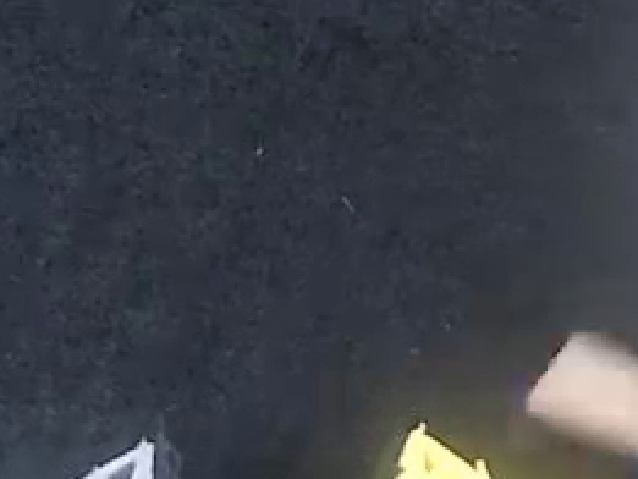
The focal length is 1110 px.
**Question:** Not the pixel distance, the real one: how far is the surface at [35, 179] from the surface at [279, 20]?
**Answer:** 0.051 metres

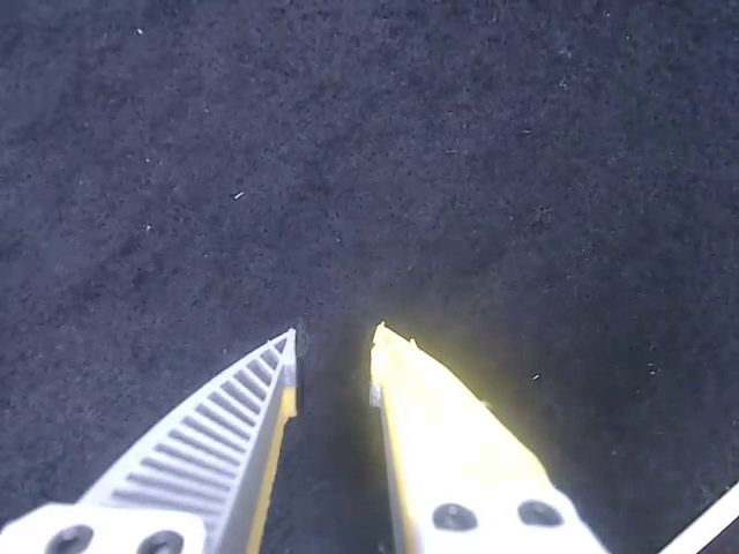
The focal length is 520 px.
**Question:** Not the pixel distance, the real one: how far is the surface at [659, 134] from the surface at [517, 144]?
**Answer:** 0.043 metres

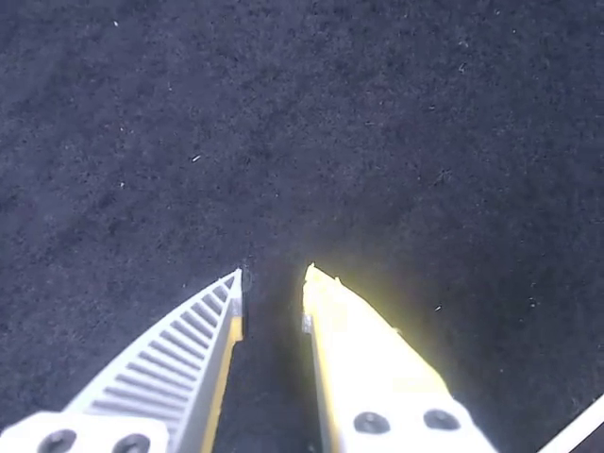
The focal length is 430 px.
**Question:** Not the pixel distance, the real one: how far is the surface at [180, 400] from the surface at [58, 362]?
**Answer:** 0.081 metres

